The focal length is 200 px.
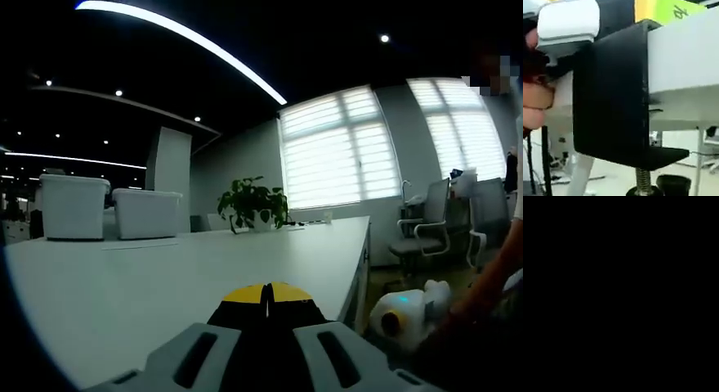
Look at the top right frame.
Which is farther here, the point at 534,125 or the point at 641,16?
the point at 534,125

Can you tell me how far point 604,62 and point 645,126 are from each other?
0.034 metres

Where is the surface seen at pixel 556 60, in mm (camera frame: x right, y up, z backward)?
(-42, 24, -121)

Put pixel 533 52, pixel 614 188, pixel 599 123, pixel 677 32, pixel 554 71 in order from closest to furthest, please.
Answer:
pixel 677 32
pixel 599 123
pixel 533 52
pixel 554 71
pixel 614 188

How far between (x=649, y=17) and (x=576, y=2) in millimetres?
39

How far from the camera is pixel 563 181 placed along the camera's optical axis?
2111 millimetres

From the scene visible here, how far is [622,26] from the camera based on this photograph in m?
0.094

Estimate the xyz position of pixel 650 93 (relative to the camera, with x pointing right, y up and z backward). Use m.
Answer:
(0.010, 0.002, -0.066)

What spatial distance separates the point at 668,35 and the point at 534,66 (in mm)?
101

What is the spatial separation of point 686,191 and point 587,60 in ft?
4.954

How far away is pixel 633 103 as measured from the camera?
68 mm

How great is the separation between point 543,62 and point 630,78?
78mm

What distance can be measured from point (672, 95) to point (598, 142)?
37mm

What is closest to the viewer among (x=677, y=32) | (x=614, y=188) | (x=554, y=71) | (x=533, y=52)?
(x=677, y=32)

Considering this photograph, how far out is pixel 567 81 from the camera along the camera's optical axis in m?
0.136

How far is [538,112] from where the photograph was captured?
14.9 centimetres

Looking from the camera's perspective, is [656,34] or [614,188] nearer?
[656,34]

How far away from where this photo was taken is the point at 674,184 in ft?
4.342

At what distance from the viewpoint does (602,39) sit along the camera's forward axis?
0.279 feet

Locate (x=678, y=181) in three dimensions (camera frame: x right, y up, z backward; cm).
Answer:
(42.2, -63.2, -133.5)

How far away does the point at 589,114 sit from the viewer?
87mm

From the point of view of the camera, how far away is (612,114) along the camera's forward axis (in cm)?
7.5
